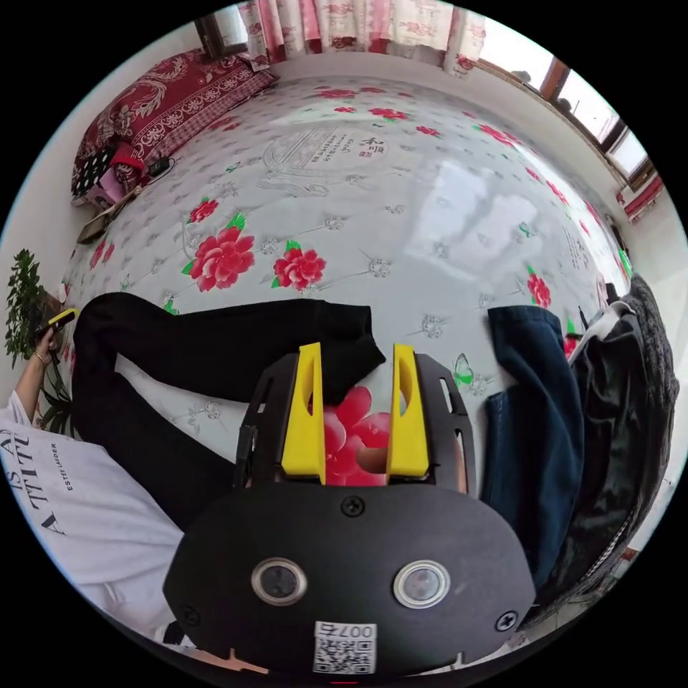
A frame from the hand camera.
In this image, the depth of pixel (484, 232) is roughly 0.368 meters.
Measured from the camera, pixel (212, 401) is 0.319 meters away.
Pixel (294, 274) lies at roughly 0.354 meters from the camera.
